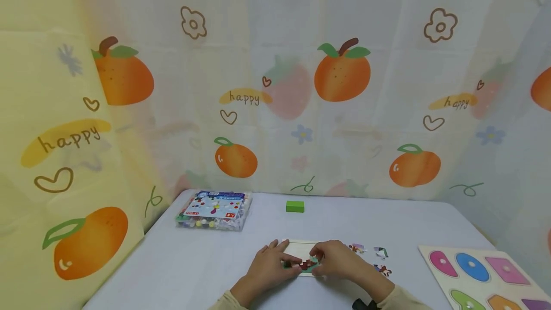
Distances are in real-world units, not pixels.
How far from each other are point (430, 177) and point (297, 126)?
0.502 metres

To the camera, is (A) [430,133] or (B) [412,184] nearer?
(A) [430,133]

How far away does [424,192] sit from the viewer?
0.746 meters

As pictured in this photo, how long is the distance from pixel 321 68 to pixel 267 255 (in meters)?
0.544

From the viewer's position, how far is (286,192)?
77.7cm

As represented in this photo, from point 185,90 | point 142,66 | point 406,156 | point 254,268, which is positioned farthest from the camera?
point 406,156

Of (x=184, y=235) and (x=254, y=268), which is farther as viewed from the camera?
(x=184, y=235)

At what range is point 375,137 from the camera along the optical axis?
0.656 m

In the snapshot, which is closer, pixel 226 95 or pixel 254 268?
pixel 254 268

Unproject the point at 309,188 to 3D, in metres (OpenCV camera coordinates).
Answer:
(0.104, 0.139, 0.769)

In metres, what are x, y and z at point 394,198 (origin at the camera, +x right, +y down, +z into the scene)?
(0.427, 0.179, 0.778)

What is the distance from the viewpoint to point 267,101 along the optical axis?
0.603 metres

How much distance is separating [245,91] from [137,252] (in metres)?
0.573

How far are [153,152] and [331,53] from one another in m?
0.607

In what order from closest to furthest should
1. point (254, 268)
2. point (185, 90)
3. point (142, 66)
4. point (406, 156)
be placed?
point (254, 268) → point (142, 66) → point (185, 90) → point (406, 156)

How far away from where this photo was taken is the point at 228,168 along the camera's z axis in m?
0.763

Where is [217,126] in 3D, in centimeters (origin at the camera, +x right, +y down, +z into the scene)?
(-20.5, -10.4, 67.2)

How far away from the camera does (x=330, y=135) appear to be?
2.140 feet

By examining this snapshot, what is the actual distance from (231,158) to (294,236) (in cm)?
35.1

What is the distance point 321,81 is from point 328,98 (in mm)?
54

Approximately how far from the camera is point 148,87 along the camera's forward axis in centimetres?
56.1

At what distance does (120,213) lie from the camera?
19.21 inches

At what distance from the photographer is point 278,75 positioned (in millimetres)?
563
